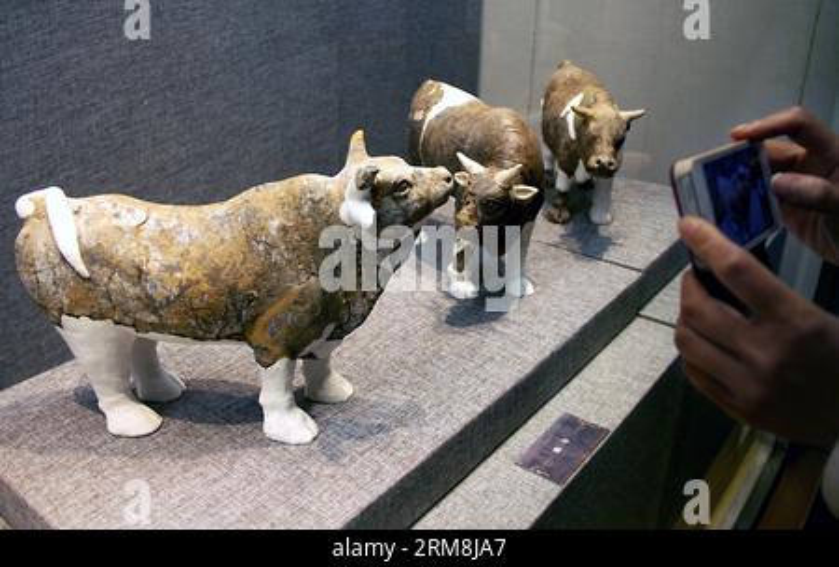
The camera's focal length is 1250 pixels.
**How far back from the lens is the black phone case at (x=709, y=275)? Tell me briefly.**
That's 764mm.

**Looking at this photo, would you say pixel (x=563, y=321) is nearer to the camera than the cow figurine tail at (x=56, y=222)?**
No.

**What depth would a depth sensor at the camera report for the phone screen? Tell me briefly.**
Estimated at 827mm.

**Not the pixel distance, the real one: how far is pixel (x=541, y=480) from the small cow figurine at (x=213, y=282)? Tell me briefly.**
I'd say 330mm.

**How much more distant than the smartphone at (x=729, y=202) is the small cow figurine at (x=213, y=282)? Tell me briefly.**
That's about 143mm.

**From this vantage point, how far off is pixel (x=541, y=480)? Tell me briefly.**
The depth is 1066mm.

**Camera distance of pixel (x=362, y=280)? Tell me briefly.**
The depth is 992mm.

